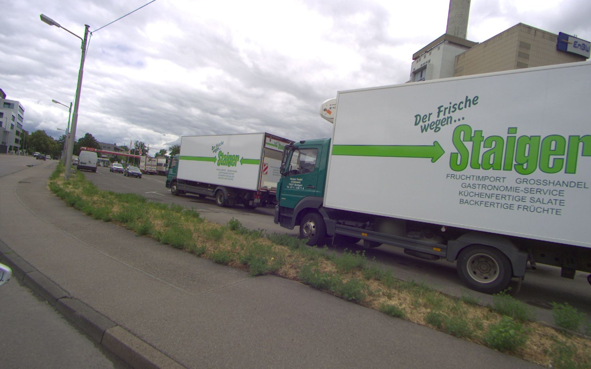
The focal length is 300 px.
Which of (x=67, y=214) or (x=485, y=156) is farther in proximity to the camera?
(x=67, y=214)

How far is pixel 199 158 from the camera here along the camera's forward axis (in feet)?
57.5

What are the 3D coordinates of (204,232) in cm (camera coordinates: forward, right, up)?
(661, -202, -84)

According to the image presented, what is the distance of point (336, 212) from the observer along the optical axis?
7.38 m

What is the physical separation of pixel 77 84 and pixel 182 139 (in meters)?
5.94

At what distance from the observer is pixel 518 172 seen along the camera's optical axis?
15.8 feet

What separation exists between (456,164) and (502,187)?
2.56 feet

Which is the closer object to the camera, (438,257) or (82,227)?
(438,257)

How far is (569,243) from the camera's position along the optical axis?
4.57 metres

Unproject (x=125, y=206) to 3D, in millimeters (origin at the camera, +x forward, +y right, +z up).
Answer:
(8627, -4867, -369)

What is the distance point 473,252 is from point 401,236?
59.9 inches

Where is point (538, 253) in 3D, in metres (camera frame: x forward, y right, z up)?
(5.22, 4.16, -1.01)

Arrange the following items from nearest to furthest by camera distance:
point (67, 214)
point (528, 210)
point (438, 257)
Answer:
point (528, 210), point (438, 257), point (67, 214)

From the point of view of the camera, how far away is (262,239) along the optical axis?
22.2 ft

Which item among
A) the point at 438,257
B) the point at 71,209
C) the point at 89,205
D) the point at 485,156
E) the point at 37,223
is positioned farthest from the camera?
the point at 89,205

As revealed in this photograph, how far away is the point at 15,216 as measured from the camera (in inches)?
267

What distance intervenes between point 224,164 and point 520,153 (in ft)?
43.3

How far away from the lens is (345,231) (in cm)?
672

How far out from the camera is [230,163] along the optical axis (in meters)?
15.5

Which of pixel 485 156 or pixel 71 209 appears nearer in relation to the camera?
pixel 485 156

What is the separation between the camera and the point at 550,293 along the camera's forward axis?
19.0ft

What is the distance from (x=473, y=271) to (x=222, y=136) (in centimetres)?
1360

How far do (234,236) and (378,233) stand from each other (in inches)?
121
